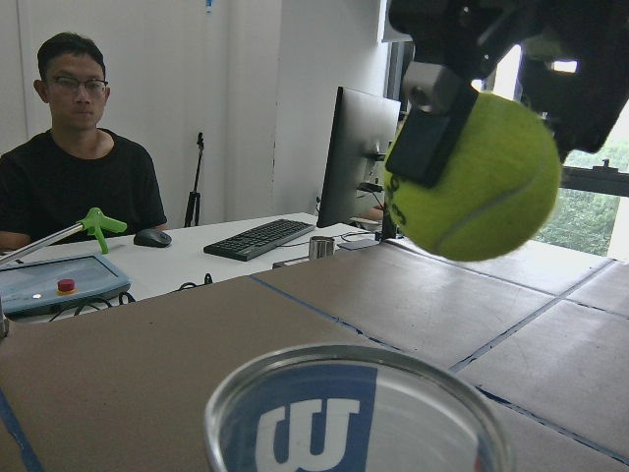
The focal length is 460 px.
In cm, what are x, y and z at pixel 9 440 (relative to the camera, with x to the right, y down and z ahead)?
(-26.3, 17.4, 39.1)

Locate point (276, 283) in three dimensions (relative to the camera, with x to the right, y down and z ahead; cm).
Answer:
(-6.7, 7.9, 80.2)

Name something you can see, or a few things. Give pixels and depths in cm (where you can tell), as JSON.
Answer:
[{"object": "operator", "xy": [88, 177], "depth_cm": 128.9}, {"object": "ball", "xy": [472, 177]}]

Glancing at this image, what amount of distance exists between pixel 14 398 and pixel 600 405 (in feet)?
2.016

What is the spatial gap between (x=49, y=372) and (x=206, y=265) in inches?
25.47

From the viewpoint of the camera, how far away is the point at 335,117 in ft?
3.342

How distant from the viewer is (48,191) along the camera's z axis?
1.230 meters

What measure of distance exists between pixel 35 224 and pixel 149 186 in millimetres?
334

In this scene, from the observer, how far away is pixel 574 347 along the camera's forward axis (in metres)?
0.638

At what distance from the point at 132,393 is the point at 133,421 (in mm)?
46

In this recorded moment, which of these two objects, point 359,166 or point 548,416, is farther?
point 359,166

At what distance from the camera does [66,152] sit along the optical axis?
125.5cm

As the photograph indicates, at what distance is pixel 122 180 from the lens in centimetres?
135.2

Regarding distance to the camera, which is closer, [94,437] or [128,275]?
[94,437]

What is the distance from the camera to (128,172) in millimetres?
1369

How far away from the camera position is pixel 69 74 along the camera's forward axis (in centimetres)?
115.2

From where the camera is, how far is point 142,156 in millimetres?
1420

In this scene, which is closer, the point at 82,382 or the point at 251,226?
the point at 82,382
